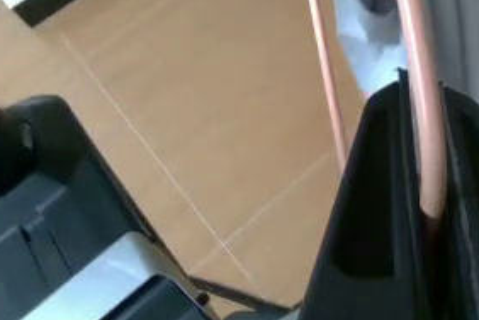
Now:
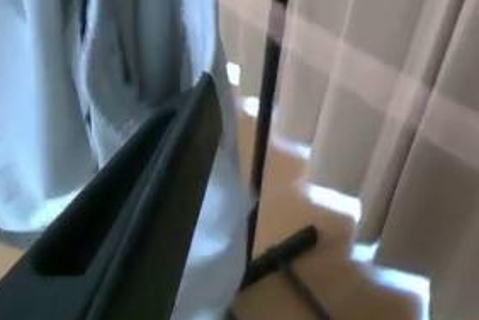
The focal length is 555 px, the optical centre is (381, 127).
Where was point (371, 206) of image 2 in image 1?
out of view
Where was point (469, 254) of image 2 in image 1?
out of view
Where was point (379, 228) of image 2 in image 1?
out of view
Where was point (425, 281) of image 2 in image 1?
out of view
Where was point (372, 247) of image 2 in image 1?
out of view
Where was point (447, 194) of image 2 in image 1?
out of view
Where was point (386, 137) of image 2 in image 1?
out of view
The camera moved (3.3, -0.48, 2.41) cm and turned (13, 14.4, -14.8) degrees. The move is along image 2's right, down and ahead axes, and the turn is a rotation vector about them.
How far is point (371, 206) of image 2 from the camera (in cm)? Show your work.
In image 1: out of view, so can't triangulate
Depth by eye ≈ 123.2 cm
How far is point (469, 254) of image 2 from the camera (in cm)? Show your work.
In image 1: out of view, so can't triangulate
Depth by eye ≈ 107.8 cm
